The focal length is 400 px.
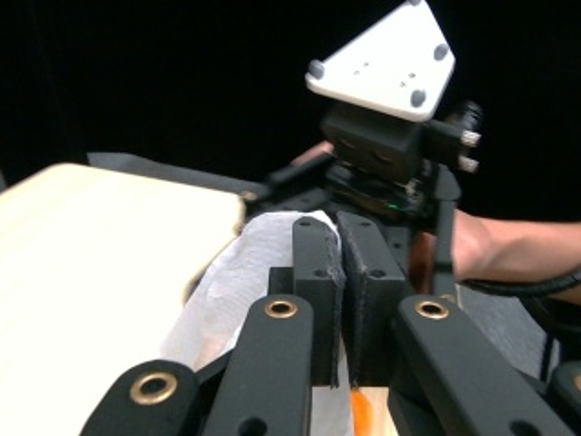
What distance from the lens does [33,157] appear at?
135.9 cm

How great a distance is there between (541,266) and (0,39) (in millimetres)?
1457

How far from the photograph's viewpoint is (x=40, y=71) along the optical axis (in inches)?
46.26

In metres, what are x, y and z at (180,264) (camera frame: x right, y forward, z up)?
(-0.120, 0.432, -0.051)

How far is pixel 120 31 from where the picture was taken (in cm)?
93.7

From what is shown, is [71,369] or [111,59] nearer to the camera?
[71,369]

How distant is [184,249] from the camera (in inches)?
17.87

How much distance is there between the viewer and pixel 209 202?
21.20 inches

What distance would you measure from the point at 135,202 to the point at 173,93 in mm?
498

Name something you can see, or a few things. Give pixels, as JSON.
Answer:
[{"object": "white wipe", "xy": [246, 273]}]

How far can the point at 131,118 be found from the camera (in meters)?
1.033

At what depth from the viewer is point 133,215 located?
508 mm

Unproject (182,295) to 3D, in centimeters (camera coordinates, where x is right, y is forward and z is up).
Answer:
(-10.8, 39.5, -7.7)

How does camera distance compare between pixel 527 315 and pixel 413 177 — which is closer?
pixel 413 177

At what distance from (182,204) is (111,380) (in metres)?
0.264

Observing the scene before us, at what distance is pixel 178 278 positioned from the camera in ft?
1.359

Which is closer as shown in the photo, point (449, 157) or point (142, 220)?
point (449, 157)

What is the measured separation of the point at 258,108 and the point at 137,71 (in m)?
0.349
